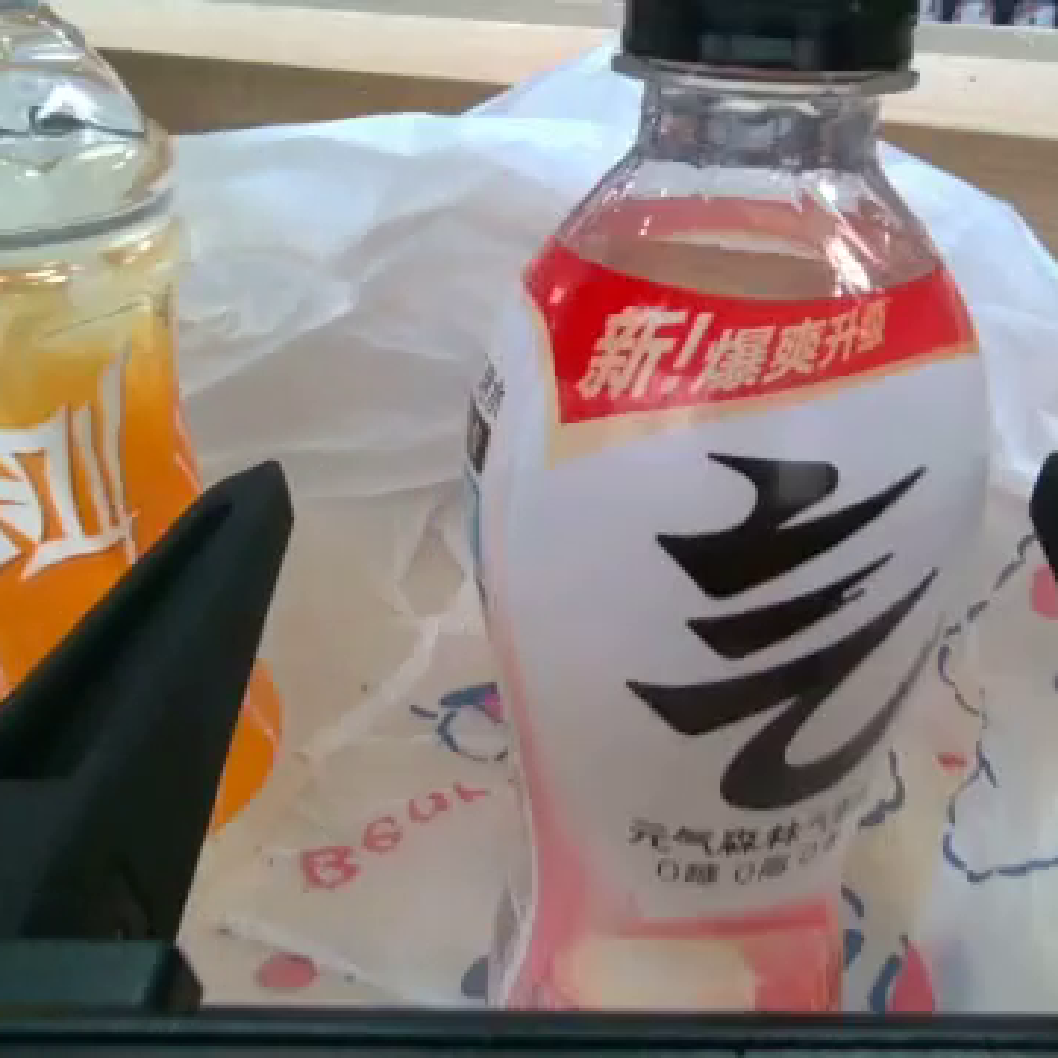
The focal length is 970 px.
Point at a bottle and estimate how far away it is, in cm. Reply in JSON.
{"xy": [730, 439], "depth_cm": 9.4}
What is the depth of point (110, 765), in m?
0.076
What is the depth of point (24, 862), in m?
0.067
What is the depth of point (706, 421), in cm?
9.4
